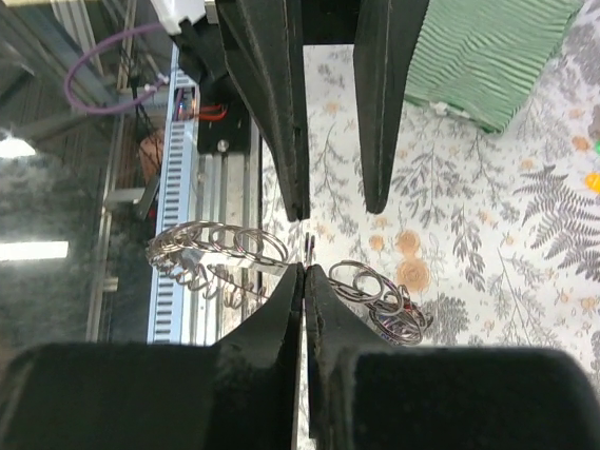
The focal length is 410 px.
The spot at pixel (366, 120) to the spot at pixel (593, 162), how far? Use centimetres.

52.8

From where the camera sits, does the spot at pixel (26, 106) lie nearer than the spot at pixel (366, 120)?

No.

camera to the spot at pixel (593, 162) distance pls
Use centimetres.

52.0

